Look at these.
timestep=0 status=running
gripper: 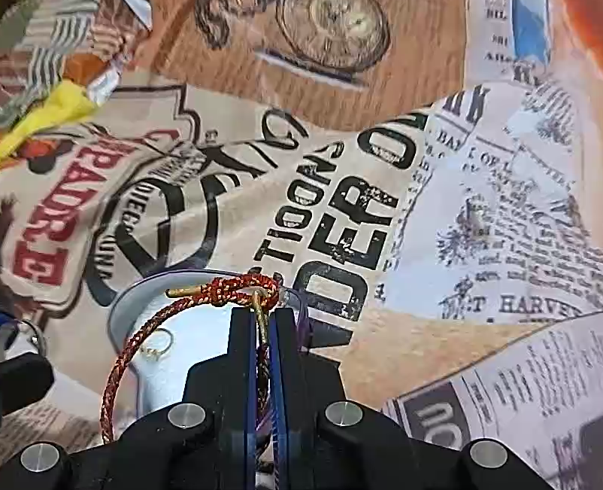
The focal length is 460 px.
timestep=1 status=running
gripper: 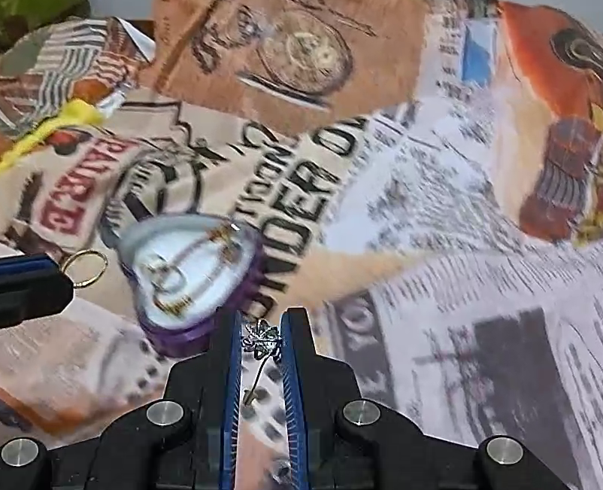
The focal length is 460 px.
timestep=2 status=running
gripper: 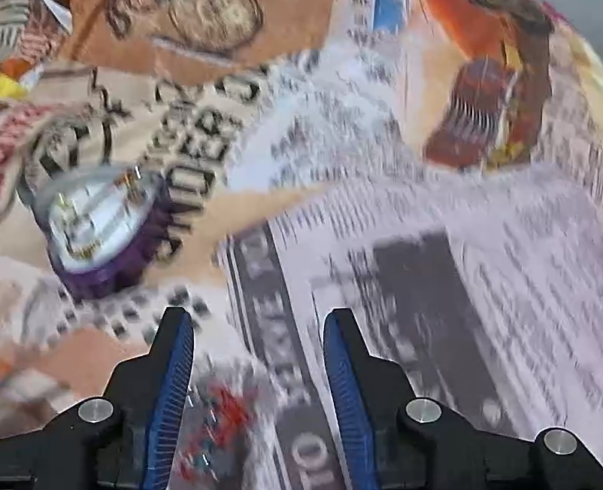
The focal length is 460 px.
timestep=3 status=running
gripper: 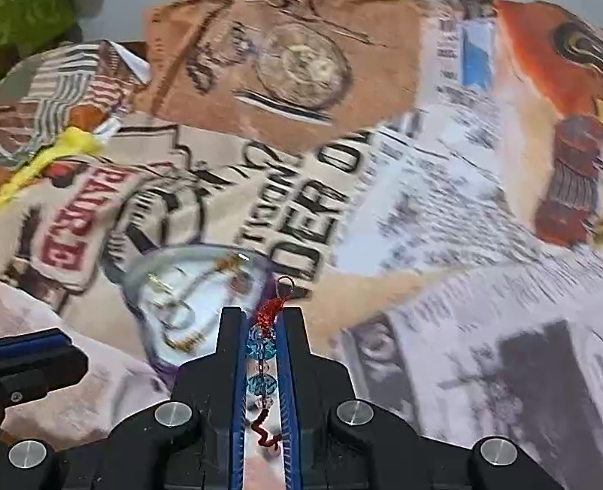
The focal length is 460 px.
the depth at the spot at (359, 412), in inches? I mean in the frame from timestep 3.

3.2

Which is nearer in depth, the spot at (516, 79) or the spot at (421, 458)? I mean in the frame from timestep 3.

spot at (421, 458)

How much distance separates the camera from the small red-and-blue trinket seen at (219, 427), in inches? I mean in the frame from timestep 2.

7.8

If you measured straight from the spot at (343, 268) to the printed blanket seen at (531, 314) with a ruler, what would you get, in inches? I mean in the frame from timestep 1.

5.1

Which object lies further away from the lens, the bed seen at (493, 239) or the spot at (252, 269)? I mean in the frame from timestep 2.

bed seen at (493, 239)

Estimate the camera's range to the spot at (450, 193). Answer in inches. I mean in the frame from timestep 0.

11.4

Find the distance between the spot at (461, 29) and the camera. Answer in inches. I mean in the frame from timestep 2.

21.5

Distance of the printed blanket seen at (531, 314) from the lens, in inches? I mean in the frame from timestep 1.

10.4

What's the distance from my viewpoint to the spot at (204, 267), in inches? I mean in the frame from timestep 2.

10.2

